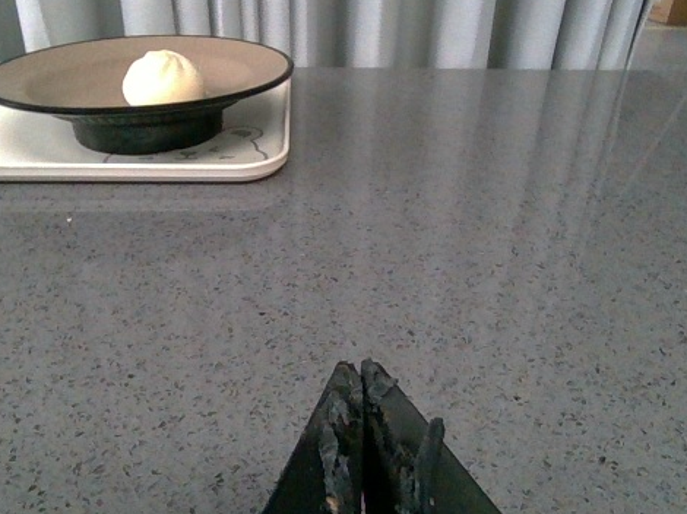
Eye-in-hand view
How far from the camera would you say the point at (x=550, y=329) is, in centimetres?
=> Seen from the camera, the point at (x=550, y=329) lies at a depth of 26.0 cm.
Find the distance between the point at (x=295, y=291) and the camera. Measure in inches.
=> The camera is separated from the point at (x=295, y=291) by 10.8 in.
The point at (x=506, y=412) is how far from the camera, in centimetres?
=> The distance between the lens and the point at (x=506, y=412) is 21.6 cm.
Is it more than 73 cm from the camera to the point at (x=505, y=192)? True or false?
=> false
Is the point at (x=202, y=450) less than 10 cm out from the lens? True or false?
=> false
